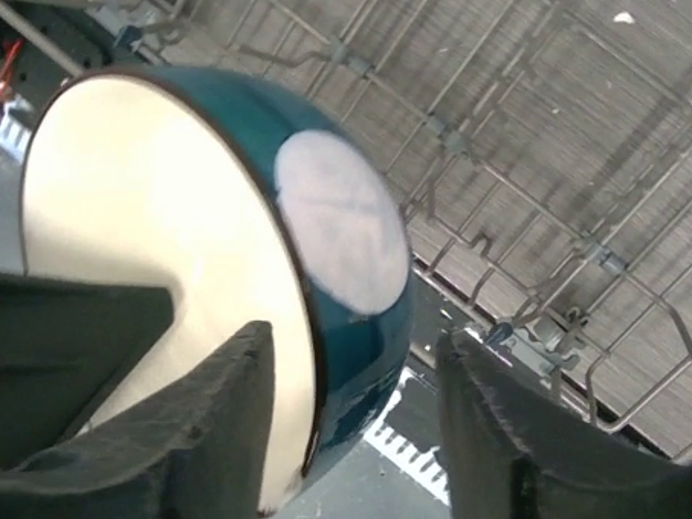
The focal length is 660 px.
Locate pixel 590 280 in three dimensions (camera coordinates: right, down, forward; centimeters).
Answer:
(15.7, 1.3, 41.7)

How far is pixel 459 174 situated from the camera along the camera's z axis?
0.424m

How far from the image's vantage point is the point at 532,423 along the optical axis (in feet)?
0.287

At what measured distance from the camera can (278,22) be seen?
43.2 cm

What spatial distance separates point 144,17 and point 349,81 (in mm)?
153

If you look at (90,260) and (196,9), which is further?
(196,9)

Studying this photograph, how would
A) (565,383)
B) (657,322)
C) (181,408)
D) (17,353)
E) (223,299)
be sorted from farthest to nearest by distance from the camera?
1. (565,383)
2. (657,322)
3. (223,299)
4. (17,353)
5. (181,408)

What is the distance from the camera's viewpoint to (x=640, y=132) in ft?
1.266

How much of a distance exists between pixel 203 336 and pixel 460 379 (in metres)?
0.122

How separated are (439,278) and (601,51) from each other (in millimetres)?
174

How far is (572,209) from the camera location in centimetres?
40.9

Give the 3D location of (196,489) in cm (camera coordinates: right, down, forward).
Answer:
(-1.7, 2.6, 7.6)

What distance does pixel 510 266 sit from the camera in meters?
0.430

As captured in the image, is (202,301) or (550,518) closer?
(550,518)

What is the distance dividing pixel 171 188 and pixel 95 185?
34mm

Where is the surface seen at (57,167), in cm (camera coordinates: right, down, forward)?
(-9.7, -3.1, 22.5)

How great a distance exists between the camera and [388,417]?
1.581ft

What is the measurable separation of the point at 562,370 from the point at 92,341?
1.082 ft

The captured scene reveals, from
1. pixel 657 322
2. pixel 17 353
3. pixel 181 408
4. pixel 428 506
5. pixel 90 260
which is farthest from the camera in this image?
pixel 428 506

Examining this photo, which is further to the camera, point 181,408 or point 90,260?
point 90,260

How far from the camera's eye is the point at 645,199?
0.392 meters

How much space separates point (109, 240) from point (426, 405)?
0.304 m

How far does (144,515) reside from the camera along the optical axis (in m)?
0.060
